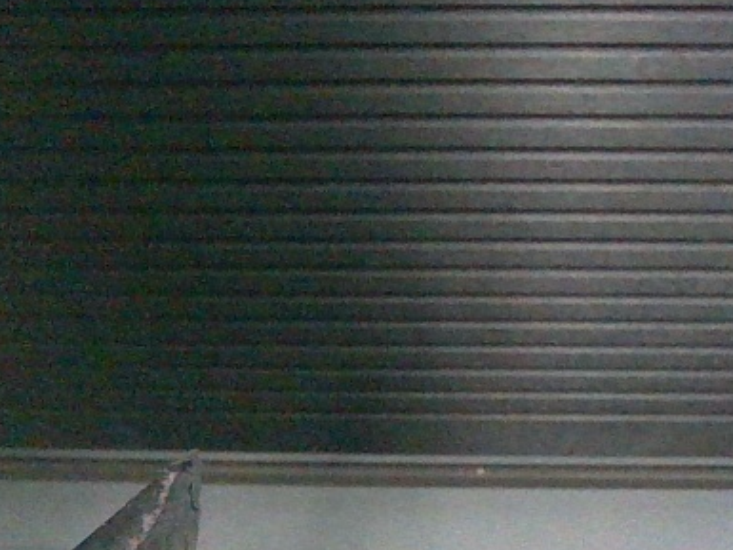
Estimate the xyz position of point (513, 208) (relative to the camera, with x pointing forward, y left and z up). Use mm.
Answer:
(524, -101, 46)

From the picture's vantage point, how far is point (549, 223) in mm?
525

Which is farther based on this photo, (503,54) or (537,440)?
(537,440)

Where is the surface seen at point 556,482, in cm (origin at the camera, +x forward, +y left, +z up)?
(62.8, -16.0, -17.5)

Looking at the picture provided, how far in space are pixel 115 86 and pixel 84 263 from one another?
5.44 inches

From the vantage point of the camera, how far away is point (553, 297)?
55.7cm

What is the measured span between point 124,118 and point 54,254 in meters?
0.124

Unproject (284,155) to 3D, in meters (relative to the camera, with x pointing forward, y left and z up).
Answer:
(0.526, 0.054, 0.080)

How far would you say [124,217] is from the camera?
563 millimetres

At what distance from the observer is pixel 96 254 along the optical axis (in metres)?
0.579

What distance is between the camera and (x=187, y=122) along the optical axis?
52.4 centimetres

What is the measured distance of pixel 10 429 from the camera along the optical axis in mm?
655

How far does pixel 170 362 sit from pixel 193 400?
0.039 m

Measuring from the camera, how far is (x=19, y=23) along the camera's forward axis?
1.666 ft

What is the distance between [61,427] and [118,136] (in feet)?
0.861

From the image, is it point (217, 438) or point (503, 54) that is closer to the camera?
point (503, 54)

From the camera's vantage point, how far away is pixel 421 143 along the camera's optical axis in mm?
511

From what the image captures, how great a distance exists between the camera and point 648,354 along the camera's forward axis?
1.863 feet

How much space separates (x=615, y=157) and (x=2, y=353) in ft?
1.592

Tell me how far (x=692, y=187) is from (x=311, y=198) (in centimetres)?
25.9
